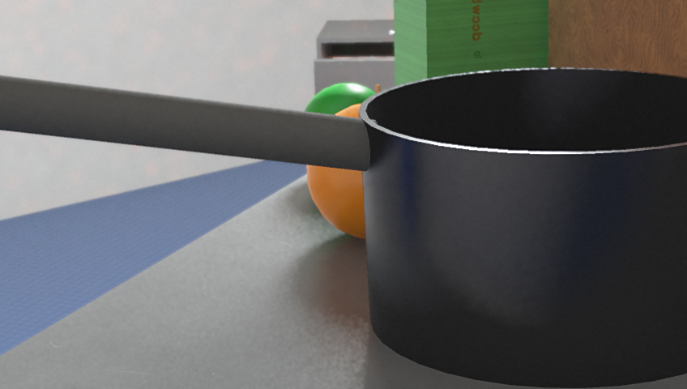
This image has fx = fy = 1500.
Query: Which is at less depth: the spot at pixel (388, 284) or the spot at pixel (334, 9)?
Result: The spot at pixel (388, 284)
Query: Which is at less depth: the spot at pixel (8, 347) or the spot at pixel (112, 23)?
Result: The spot at pixel (8, 347)
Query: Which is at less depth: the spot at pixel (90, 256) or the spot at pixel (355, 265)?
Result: The spot at pixel (355, 265)
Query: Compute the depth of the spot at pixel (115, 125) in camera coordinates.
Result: 0.60 meters
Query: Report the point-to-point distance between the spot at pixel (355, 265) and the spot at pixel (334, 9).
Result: 3.81 meters
